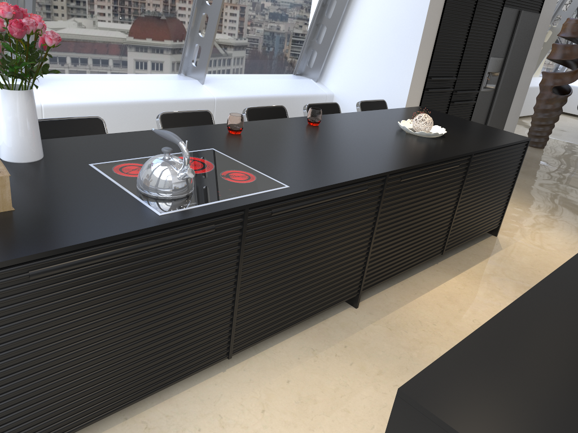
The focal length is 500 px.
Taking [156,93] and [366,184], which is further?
[156,93]

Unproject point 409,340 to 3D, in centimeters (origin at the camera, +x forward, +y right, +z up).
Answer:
(272, 65, -68)

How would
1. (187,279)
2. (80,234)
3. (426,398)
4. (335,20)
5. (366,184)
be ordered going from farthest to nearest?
(335,20) > (366,184) > (187,279) > (80,234) > (426,398)

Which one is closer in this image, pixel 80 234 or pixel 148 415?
pixel 80 234

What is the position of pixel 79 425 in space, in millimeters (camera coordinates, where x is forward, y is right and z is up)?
(1794, -750, -750)

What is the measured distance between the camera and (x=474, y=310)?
10.1 ft

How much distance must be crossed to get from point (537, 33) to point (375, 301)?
527cm

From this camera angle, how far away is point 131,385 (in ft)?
6.24

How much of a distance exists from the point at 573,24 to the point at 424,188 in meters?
5.52

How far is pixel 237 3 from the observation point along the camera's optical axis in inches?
190

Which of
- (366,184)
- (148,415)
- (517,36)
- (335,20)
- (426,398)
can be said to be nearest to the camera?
(426,398)

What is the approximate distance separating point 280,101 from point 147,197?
11.8 feet

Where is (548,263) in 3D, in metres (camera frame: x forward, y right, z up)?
(3.87, 2.01, -0.36)

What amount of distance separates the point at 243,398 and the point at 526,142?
9.69ft

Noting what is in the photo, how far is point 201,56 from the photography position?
4709 mm

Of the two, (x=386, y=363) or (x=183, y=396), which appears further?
(x=386, y=363)

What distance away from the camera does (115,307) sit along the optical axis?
5.56 feet

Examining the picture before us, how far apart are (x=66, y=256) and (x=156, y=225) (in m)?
0.30

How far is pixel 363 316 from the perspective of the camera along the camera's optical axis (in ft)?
9.43

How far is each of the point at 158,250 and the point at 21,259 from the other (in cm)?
44

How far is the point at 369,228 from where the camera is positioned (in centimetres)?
268

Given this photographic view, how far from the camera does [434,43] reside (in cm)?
502

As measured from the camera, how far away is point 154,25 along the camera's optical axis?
4424mm
